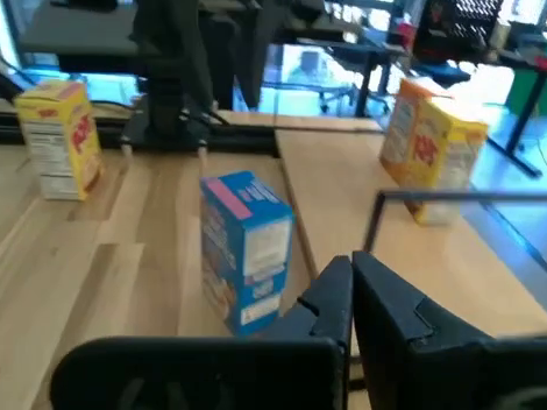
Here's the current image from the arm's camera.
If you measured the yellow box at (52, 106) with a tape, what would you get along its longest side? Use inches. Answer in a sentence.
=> End to end, the yellow box at (52, 106) spans about 5.3in.
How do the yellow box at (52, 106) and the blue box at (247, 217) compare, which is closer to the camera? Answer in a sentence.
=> Between the blue box at (247, 217) and the yellow box at (52, 106), the nearer to the camera turns out to be the blue box.
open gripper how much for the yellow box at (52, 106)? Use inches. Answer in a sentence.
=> The yellow box at (52, 106) is approximately 3.0in in width.
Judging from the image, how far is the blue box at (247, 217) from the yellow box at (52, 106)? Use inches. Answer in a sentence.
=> Going straight from the blue box at (247, 217) to the yellow box at (52, 106) covers 10.8in.
